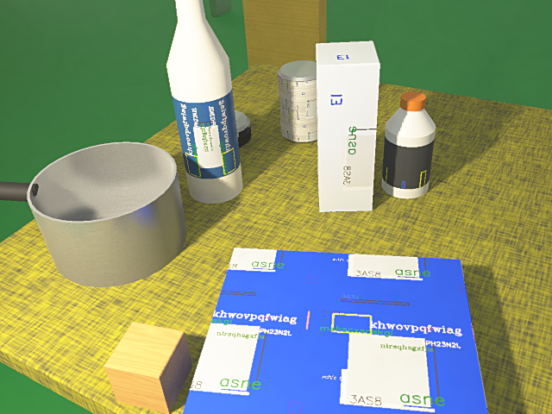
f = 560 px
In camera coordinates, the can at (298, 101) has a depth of 83.1 cm.
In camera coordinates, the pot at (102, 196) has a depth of 74.9 cm.
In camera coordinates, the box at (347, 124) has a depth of 65.2 cm.
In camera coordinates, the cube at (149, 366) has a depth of 47.7 cm.
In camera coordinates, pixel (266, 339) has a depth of 51.2 cm.
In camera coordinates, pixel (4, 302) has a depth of 62.7 cm.
